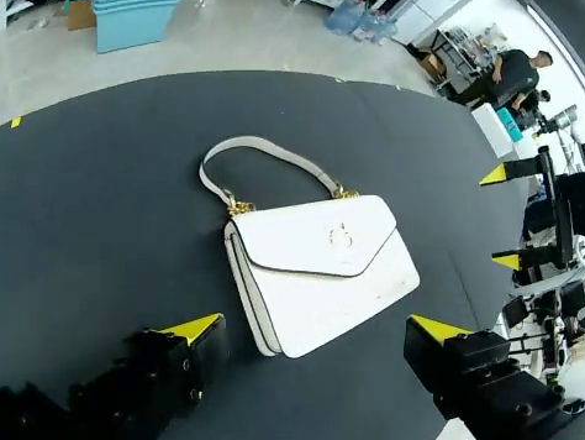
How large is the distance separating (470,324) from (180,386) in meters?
0.563

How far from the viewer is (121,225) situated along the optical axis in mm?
222

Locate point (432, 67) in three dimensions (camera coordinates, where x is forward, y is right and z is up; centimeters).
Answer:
(405.6, 272.9, 312.7)

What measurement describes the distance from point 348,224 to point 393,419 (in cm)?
28.4

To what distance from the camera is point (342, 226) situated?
0.907ft

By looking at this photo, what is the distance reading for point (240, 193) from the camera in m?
0.298

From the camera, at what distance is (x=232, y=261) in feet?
0.852

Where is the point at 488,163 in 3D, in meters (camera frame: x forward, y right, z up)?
(0.907, 0.862, 0.263)

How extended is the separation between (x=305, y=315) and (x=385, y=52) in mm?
4377

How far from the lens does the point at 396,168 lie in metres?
0.473

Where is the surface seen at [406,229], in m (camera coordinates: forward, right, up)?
(0.417, 0.195, -0.015)

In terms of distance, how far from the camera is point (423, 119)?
662mm

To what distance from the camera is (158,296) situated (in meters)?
0.217

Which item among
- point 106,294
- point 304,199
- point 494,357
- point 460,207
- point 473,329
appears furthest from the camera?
point 460,207

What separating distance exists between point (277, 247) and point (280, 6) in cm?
339.4

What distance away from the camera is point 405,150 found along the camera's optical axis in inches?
20.51

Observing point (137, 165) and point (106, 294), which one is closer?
point (106, 294)

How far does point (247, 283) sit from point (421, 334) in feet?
0.541

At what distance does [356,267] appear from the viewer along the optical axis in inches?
10.17

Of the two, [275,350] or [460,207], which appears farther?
[460,207]

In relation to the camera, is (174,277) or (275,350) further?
(174,277)

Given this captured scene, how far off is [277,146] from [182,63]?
1584 mm

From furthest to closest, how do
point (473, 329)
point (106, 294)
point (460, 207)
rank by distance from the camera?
point (460, 207) > point (473, 329) > point (106, 294)
